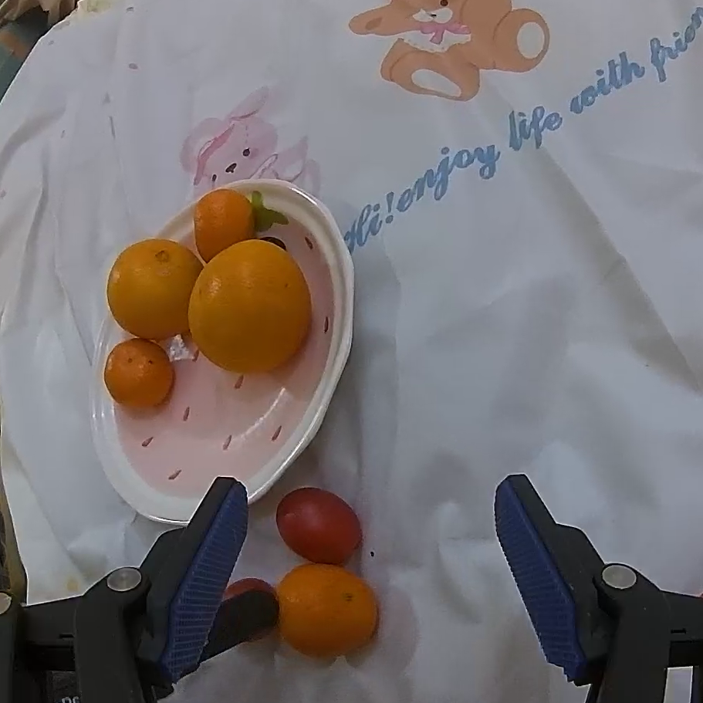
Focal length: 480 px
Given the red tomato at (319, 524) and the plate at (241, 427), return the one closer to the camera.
red tomato
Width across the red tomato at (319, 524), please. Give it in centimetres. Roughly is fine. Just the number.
4
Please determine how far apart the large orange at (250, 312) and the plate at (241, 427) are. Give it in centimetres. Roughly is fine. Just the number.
7
